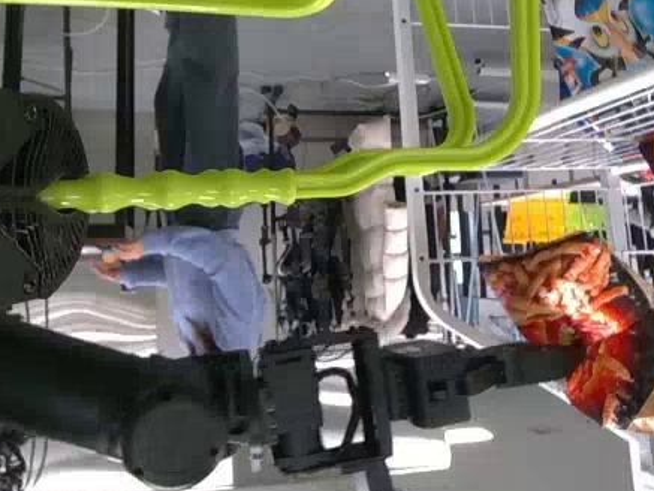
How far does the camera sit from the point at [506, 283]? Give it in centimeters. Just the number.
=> 54.1
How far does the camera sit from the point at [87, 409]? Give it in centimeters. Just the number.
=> 41.6
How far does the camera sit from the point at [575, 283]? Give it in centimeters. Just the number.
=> 50.3
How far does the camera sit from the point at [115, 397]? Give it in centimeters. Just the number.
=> 41.4
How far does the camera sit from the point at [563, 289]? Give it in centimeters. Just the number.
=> 50.7
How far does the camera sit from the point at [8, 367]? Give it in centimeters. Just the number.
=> 42.6
